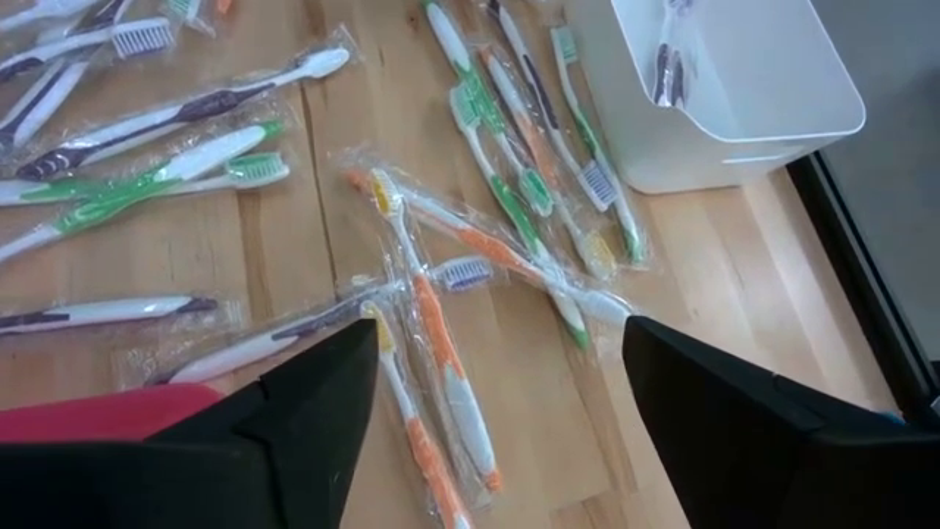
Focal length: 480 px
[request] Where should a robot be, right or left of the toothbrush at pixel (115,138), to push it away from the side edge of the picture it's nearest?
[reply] Left
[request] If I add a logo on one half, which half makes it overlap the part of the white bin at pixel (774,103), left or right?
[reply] Right
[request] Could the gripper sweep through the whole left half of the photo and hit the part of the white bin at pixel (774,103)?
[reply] No
